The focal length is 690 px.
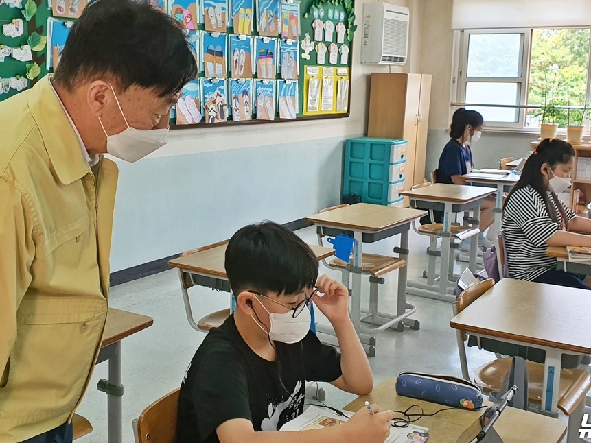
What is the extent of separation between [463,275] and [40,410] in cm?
191

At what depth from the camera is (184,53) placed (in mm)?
1088

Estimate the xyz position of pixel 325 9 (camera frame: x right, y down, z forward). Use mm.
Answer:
(297, -2145, 6994)

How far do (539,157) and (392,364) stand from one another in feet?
4.26

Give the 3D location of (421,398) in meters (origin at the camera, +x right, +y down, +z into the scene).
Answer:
(0.29, 0.40, 1.60)

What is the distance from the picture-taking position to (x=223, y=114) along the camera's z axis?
566 centimetres

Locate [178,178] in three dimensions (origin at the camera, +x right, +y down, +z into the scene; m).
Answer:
(-0.91, -0.33, 5.34)

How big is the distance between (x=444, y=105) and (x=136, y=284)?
17.6 ft

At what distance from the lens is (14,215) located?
93 cm

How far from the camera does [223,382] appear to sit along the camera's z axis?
1.36 metres

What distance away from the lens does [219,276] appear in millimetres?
2838

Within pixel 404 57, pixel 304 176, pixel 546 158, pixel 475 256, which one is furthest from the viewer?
pixel 404 57

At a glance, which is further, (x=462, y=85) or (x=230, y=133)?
(x=462, y=85)

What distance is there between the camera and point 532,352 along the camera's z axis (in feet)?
6.92

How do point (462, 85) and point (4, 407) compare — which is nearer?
point (4, 407)

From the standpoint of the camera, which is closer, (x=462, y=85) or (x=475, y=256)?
(x=475, y=256)

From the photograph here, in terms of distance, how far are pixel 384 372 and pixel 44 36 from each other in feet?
9.14

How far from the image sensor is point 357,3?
7664 millimetres

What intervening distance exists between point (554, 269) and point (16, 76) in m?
3.16

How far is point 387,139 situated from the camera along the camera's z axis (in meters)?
7.72

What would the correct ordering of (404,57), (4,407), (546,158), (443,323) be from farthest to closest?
(404,57) → (443,323) → (546,158) → (4,407)

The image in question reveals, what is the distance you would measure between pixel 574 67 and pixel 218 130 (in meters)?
4.67

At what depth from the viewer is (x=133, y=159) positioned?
1.25 meters
